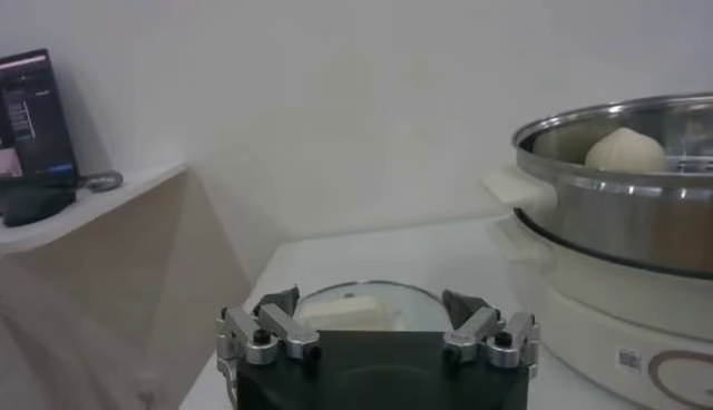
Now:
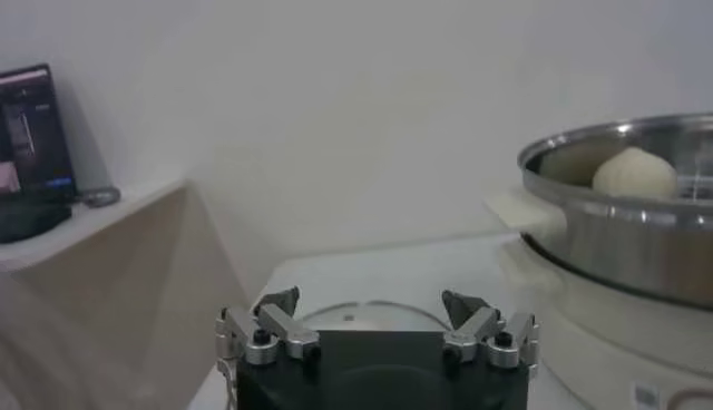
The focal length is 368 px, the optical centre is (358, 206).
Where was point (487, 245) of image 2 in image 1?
[483, 226]
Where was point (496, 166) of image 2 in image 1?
[492, 149]
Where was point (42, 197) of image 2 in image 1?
[45, 182]
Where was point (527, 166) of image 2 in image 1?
[521, 145]
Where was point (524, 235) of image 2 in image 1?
[516, 211]
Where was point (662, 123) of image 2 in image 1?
[653, 103]
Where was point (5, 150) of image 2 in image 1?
[6, 136]
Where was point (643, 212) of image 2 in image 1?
[631, 186]
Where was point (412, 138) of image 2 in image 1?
[410, 122]
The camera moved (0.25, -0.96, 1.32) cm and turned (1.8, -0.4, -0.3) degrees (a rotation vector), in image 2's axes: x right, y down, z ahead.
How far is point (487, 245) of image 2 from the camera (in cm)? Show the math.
Match in image 1: (483, 226)
Lens distortion: small
Without the rotation = (483, 226) rotated by (-1.8, 0.4, 0.3) degrees = (486, 238)
Disparity in y = 238 - 245 = -7 px, too small to triangulate
Depth: about 65.9 cm
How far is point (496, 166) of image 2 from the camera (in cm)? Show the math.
Match in image 1: (492, 149)
Lens distortion: small
Without the rotation = (492, 149) rotated by (-1.8, 0.4, 0.3) degrees = (495, 161)
Disparity in y = 161 - 166 = -5 px, too small to triangulate
Depth: about 66.6 cm
